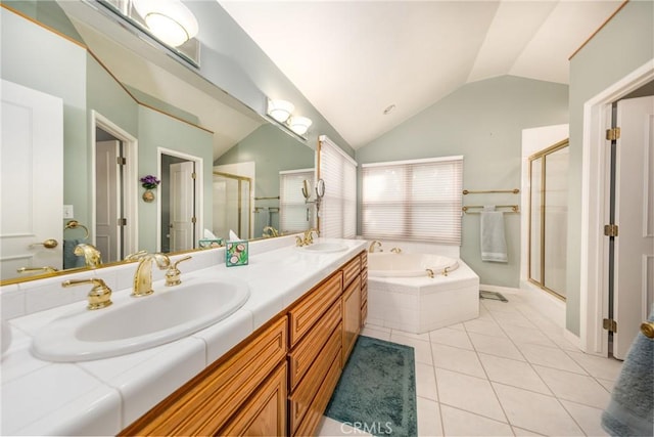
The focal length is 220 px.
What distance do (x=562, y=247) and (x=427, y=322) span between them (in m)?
1.76

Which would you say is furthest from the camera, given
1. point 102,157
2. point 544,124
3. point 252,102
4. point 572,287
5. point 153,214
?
point 544,124

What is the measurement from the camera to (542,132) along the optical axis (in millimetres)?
2844

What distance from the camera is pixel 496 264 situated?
10.1 ft

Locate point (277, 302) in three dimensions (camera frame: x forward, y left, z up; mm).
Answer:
(743, 164, -277)

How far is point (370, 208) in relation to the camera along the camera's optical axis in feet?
11.9

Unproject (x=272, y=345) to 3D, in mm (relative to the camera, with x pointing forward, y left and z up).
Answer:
(726, 177, -409)

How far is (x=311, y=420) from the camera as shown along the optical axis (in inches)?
40.0

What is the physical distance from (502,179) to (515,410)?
271 centimetres

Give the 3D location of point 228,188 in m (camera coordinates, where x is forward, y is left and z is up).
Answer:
(1.32, 0.58, 0.17)

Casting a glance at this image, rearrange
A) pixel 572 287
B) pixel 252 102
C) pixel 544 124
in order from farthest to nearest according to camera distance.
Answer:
pixel 544 124, pixel 572 287, pixel 252 102

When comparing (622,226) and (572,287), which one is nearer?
(622,226)

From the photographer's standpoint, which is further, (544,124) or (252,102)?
(544,124)

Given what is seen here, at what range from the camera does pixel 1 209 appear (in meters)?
0.58

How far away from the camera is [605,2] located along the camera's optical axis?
5.07 ft

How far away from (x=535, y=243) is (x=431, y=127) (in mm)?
2044

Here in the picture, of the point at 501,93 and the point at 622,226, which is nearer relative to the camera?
the point at 622,226

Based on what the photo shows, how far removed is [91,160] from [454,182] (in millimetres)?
3569

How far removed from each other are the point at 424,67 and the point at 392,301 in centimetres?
241

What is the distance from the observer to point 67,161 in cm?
68

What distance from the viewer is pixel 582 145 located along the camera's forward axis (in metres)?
1.75

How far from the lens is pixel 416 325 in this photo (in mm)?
2088

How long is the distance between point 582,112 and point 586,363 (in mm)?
1899
